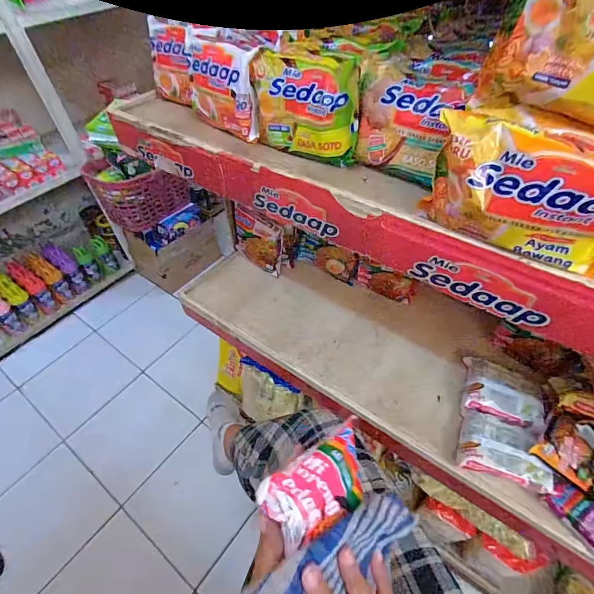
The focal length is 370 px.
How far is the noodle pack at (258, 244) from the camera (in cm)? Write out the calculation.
Opposite edges: (234, 204), (277, 276)
Actual span ≈ 19.3 cm
Span in the image = √((277 - 234)² + (276 - 204)²) = 84 px
Distance = focal length · actual span / span in the image = 370 · 19.3 / 84 = 85.0 cm
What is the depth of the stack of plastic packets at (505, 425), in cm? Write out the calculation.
Opposite edges: (464, 357), (550, 493)
Actual span ≈ 24.7 cm
Span in the image = √((550 - 464)² + (493 - 357)²) = 161 px
Distance = focal length · actual span / span in the image = 370 · 24.7 / 161 = 56.8 cm
